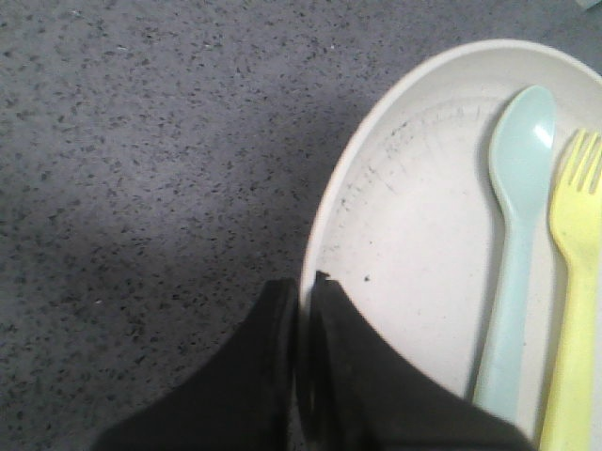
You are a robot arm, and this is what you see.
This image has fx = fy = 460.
Input: What depth would a depth sensor at the camera report for the spot at pixel x=323, y=70?
A: 5.3 inches
B: 10.8 inches
Output: B
Input: How far is the spot at pixel x=189, y=100 to the spot at pixel x=217, y=225?
A: 2.5 inches
B: 5.3 inches
C: 23.8 inches
D: 11.2 inches
Output: A
Input: Which has the larger depth value, the spot at pixel x=354, y=291 or the spot at pixel x=171, y=187?
A: the spot at pixel x=354, y=291
B: the spot at pixel x=171, y=187
Output: B
Input: From where this photo was taken, how far away is the spot at pixel x=189, y=100?
A: 2.5 inches
B: 16.5 inches
C: 4.7 inches
D: 8.8 inches
Output: D
Input: depth of the spot at pixel x=217, y=225 relative to the spot at pixel x=36, y=437, how much more
A: 4.4 inches
B: 2.1 inches
Output: B
Input: Could you estimate how far the spot at pixel x=206, y=375 is from the camera?
A: 5.2 inches
B: 1.5 inches
C: 2.8 inches
Output: C
Input: how far is it the spot at pixel x=354, y=291 to the spot at pixel x=323, y=70
A: 6.7 inches
B: 3.5 inches
Output: A
Input: I'd like to know the distance between the spot at pixel x=171, y=187 and the spot at pixel x=36, y=437.
A: 2.3 inches
B: 7.5 inches
C: 4.2 inches
Output: C
